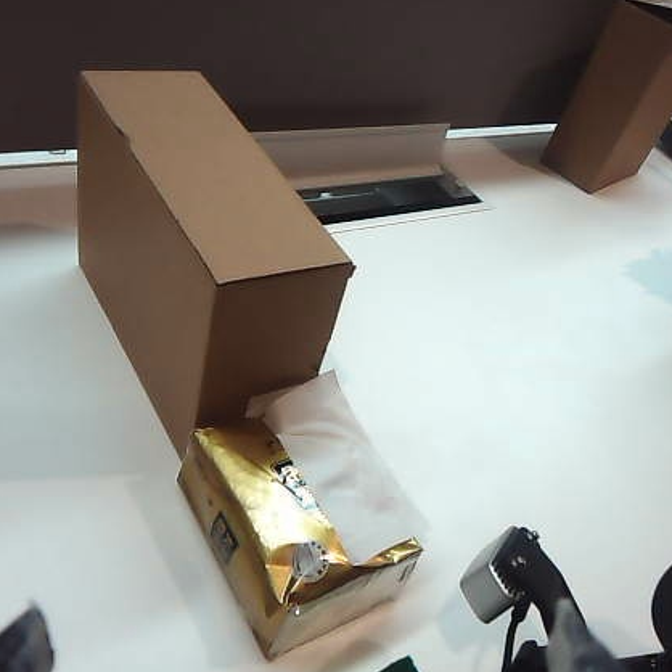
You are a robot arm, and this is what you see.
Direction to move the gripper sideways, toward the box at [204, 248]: left.
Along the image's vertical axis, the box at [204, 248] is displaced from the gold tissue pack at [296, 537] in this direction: up.
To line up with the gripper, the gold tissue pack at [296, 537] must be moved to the right in this image.
